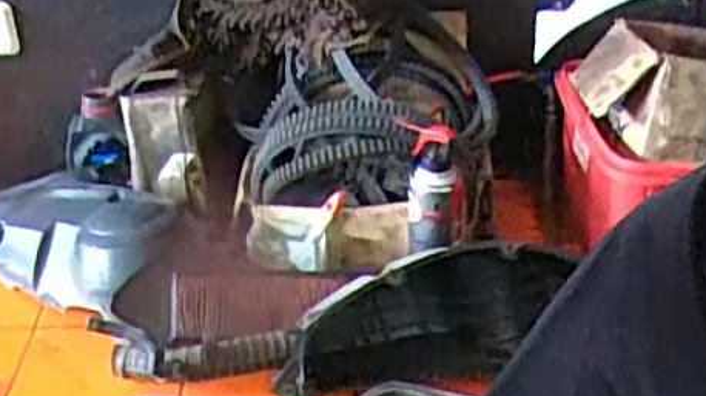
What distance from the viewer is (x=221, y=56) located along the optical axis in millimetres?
1478

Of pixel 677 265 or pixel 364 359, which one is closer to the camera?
pixel 677 265

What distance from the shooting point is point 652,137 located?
1134 mm

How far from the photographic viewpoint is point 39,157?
5.288 ft

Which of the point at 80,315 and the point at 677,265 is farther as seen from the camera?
the point at 80,315

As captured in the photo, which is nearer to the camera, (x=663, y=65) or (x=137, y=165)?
(x=663, y=65)

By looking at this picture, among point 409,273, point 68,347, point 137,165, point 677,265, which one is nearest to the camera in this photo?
point 677,265

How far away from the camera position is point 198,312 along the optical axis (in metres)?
1.179

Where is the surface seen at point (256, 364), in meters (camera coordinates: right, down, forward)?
(-0.109, 0.189, 1.055)

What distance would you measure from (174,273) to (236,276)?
0.251 feet

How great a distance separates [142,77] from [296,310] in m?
0.442

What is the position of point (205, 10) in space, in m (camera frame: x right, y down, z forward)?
(-0.221, -0.283, 1.410)

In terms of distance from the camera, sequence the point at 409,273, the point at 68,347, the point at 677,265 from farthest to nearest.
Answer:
the point at 68,347
the point at 409,273
the point at 677,265

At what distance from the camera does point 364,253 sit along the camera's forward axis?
1.247m

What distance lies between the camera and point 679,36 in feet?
4.271

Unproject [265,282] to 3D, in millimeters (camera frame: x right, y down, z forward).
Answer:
(-109, 106, 1167)

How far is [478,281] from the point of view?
1087 mm

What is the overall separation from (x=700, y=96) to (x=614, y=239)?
693 mm

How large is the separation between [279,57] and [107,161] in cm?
33.3

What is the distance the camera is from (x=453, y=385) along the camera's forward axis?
1.073 m

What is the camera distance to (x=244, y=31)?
4.656 feet

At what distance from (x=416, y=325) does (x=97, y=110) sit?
66.8cm

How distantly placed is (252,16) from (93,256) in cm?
43.9
